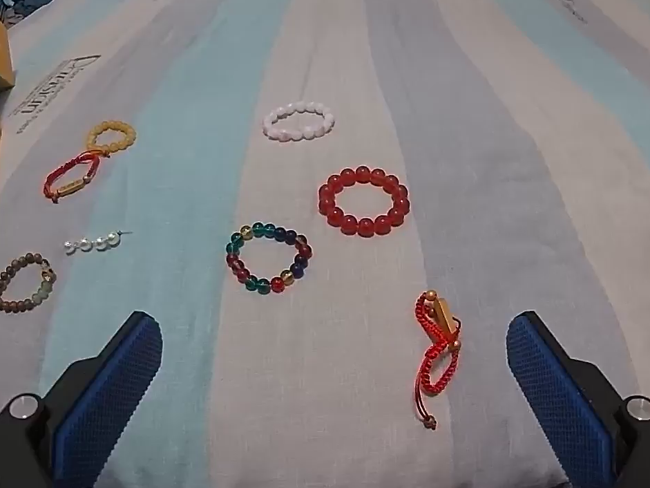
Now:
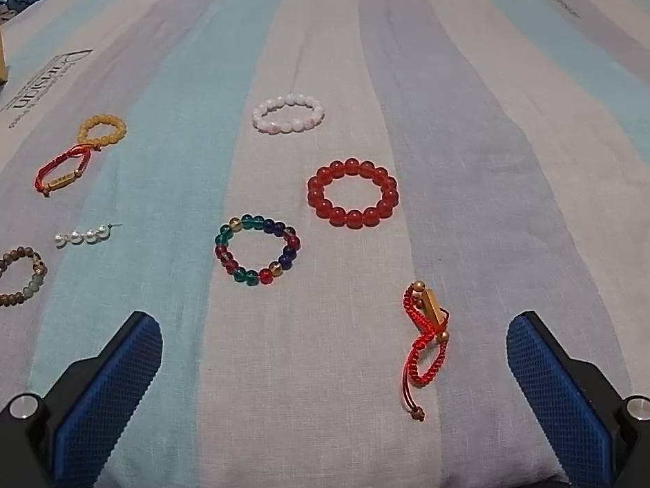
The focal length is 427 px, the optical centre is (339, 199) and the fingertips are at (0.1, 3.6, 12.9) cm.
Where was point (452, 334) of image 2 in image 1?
[463, 342]
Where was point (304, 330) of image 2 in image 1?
[316, 340]
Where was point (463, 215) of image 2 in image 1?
[473, 223]
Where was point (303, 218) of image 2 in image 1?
[314, 227]
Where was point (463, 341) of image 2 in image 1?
[475, 350]
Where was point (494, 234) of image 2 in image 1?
[504, 243]
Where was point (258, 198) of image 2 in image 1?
[269, 206]
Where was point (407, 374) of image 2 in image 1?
[420, 383]
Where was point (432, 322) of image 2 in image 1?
[444, 331]
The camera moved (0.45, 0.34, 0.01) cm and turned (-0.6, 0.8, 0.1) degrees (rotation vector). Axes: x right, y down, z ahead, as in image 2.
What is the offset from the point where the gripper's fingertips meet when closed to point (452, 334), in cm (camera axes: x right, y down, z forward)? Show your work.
In image 1: (463, 342)
Lens distortion: too large to triangulate
Depth ≈ 26.9 cm
Right of the camera ≈ 7.5 cm
Down from the camera ≈ 9.0 cm
From the fingertips = (right, down, depth) - fingertips = (7.5, 9.0, 26.9) - (0.1, 3.6, 12.9) = (7.4, 5.4, 14.0) cm
Would closing now pinch that exact spot? no
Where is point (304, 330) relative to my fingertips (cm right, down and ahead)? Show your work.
In image 1: (316, 340)
Lens distortion: small
Corrected for the turn = (316, 340) rotated by (0.6, -0.8, -0.1) degrees = (310, 335)
Disparity in x = 310 - 304 = 6 px, too small to triangulate
Depth ≈ 27.4 cm
Right of the camera ≈ -2.3 cm
Down from the camera ≈ 8.7 cm
From the fingertips = (right, down, depth) - fingertips = (-2.3, 8.7, 27.4) - (0.1, 3.6, 12.9) = (-2.4, 5.1, 14.5) cm
Would closing now pinch that exact spot? no
